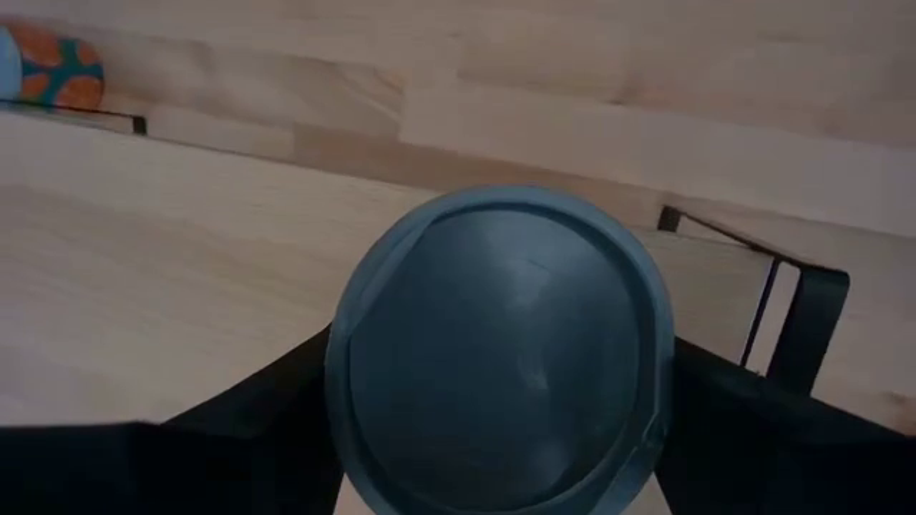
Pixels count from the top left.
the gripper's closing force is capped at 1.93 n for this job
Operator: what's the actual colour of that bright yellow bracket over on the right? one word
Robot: black
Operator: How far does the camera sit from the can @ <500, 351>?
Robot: 9.0 cm
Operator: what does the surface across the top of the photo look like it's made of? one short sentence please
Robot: it looks like it's made of wood.
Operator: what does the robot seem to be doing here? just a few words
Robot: moving a round blue-grey object
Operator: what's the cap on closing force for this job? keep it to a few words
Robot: 1.93 n
